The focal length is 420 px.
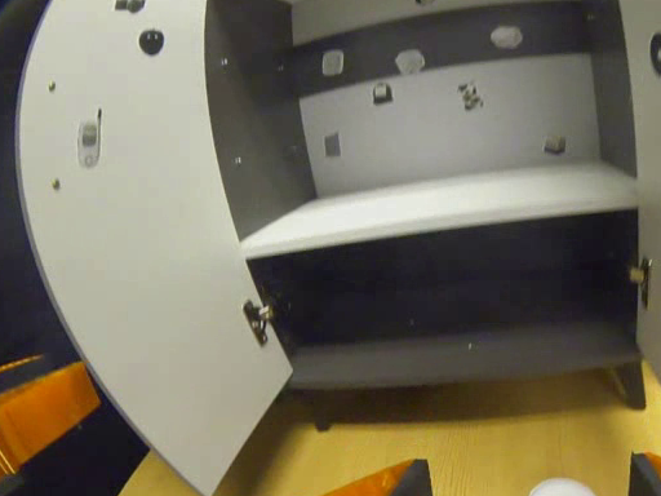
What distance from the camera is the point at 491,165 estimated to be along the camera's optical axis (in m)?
0.62

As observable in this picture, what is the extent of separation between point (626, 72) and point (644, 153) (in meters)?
0.14

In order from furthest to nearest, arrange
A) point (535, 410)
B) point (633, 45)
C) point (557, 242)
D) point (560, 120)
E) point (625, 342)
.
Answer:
point (557, 242)
point (560, 120)
point (535, 410)
point (625, 342)
point (633, 45)

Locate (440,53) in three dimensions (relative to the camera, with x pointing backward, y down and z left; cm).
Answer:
(-58.9, -35.8, -14.2)

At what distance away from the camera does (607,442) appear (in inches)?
14.40

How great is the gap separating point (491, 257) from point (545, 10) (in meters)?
0.50

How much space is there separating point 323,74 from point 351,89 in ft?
0.22

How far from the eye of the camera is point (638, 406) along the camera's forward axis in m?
0.39

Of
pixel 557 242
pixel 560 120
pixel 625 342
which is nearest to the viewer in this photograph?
pixel 625 342

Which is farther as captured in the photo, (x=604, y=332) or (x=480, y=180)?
(x=480, y=180)

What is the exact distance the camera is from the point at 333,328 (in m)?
0.65

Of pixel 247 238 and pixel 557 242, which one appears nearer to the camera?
pixel 247 238

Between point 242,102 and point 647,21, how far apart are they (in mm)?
503

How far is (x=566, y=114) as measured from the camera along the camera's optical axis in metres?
0.54

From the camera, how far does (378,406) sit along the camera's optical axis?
1.987ft

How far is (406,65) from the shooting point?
0.62 meters

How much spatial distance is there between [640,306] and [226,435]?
488 millimetres

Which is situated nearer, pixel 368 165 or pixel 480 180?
pixel 480 180

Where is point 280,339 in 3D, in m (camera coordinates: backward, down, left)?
(-0.563, 0.136, 0.075)

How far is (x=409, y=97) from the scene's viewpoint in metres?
0.63

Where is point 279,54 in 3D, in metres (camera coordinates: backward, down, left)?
(-0.648, -0.366, 0.127)

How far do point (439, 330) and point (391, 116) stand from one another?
0.40 metres

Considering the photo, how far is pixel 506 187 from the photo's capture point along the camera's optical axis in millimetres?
464
